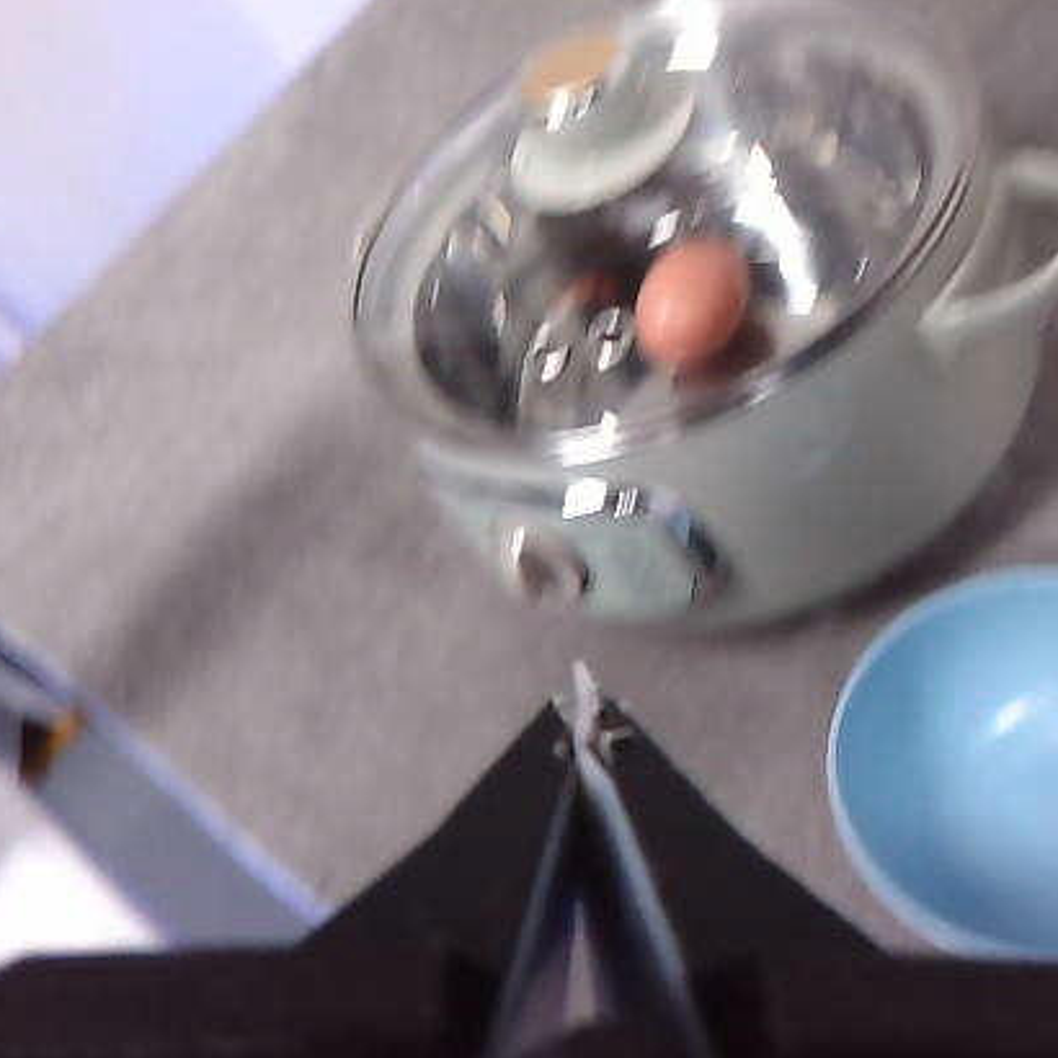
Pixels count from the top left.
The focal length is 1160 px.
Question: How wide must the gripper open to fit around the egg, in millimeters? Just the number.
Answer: 44

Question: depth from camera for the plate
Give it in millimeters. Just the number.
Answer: 371

